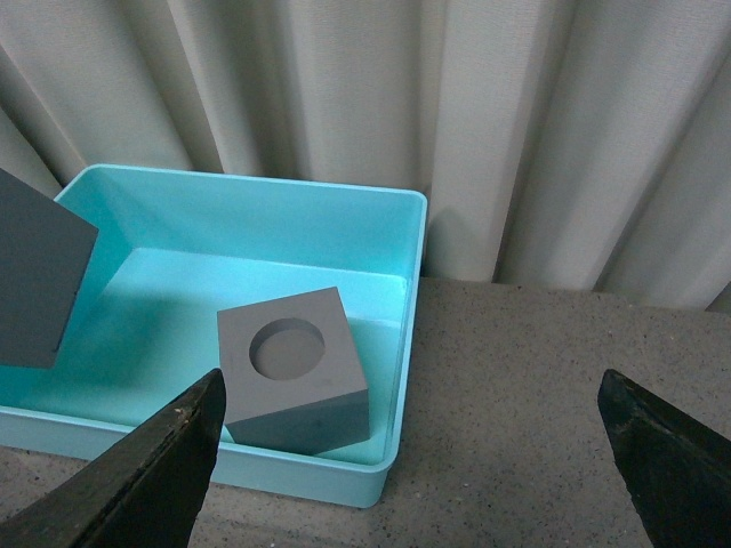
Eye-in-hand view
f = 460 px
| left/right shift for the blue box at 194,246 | 18.9 centimeters left |
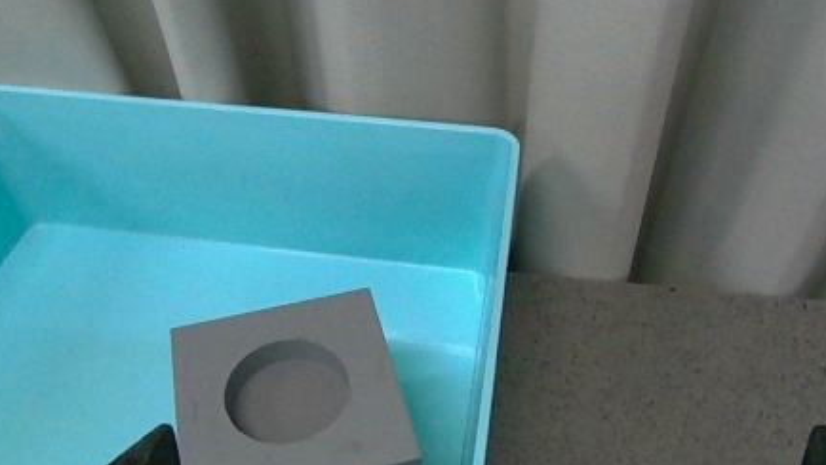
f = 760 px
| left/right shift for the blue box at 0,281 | 26.2 centimeters left |
